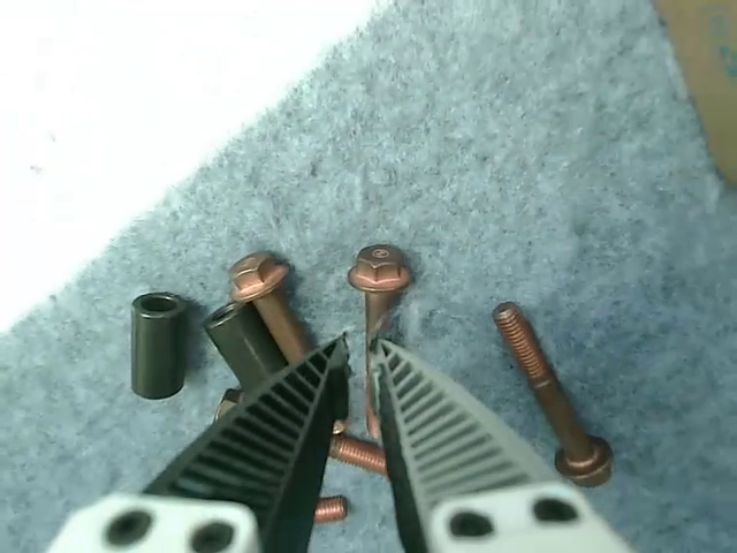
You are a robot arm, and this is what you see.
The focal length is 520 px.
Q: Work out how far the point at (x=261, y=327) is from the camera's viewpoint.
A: 17.6cm
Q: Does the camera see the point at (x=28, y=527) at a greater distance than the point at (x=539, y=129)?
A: yes
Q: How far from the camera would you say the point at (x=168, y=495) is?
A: 7.9cm
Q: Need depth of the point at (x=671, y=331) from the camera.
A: 17.9cm
